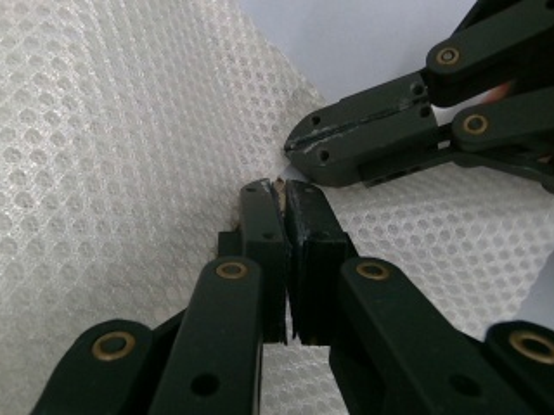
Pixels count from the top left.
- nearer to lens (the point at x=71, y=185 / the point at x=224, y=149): The point at x=71, y=185.
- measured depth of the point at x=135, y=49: 10.7 centimetres.
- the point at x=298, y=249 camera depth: 8.2 centimetres.
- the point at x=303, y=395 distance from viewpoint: 10.6 centimetres.
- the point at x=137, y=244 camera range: 10.1 centimetres.
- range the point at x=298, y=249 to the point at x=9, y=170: 7.2 centimetres.
